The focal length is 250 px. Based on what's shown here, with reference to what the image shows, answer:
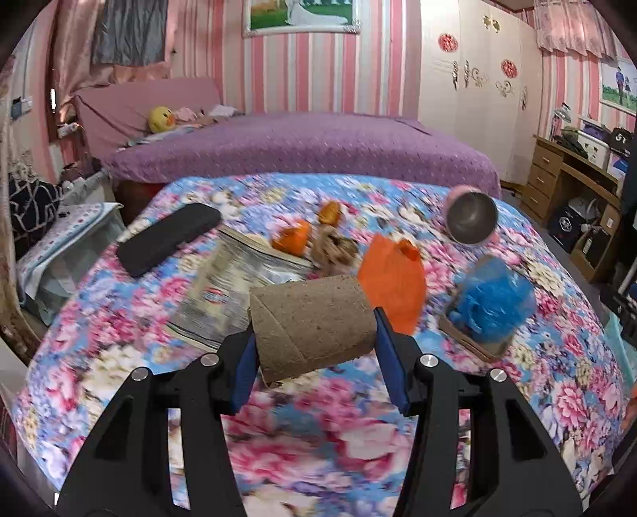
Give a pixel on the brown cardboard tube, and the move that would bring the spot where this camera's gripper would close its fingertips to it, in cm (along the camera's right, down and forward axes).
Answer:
[313,323], offset (-0.2, -0.5, -2.8)

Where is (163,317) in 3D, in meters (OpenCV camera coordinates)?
(-0.142, 0.059, 0.190)

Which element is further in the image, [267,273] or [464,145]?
[464,145]

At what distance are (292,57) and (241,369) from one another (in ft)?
9.973

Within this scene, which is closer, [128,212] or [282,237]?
[282,237]

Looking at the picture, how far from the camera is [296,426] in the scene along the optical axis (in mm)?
128

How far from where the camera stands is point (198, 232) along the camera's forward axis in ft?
0.960

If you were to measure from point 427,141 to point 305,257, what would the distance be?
1045 millimetres

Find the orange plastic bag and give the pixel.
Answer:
(392, 287)

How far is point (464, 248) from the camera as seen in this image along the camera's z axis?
28.2cm

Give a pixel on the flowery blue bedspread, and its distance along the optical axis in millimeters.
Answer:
[303, 434], 123 millimeters

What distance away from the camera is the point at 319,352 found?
9.6cm

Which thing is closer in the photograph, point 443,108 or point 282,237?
point 282,237

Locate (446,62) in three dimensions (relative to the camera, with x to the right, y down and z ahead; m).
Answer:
(1.194, -1.773, 1.524)

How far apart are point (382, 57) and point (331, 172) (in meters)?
2.263

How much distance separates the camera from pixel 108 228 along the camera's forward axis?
51.3 centimetres

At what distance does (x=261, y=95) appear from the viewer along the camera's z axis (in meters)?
2.405

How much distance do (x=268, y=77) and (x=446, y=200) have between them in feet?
9.448

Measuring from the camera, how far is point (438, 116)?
6.126 ft

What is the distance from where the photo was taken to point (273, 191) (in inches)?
15.30
